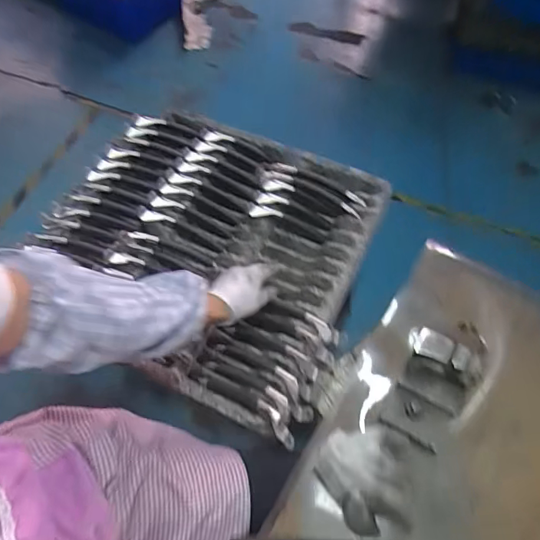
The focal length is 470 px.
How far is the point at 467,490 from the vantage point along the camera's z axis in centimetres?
45.8

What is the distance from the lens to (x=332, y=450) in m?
0.435

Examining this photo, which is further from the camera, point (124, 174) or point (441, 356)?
point (124, 174)

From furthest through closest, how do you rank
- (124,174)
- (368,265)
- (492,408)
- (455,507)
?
(368,265), (124,174), (492,408), (455,507)

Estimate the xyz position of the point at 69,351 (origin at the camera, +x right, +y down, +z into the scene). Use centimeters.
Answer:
(-19.2, 7.8, 45.2)

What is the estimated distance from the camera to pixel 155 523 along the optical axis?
0.538 m

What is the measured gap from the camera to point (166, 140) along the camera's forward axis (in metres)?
1.012

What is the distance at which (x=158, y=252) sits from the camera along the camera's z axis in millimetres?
874

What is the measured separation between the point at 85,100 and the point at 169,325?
1702 mm

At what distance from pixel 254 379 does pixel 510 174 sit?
4.797 ft

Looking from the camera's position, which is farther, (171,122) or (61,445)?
(171,122)

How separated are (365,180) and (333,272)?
223 millimetres

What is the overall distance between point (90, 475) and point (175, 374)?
0.831ft

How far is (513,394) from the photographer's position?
0.516m

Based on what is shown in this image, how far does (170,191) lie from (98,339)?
503 mm

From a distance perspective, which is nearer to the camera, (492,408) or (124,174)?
(492,408)

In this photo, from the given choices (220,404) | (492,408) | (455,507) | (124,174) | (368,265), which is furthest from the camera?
(368,265)

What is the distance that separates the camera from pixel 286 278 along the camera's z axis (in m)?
0.909

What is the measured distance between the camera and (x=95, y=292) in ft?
1.603

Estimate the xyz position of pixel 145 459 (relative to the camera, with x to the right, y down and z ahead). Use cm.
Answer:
(-15.0, 22.9, 57.0)

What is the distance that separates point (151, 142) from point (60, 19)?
1510mm

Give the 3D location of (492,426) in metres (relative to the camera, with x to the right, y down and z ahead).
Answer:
(0.233, 0.164, 0.496)

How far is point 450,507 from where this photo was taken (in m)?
0.448
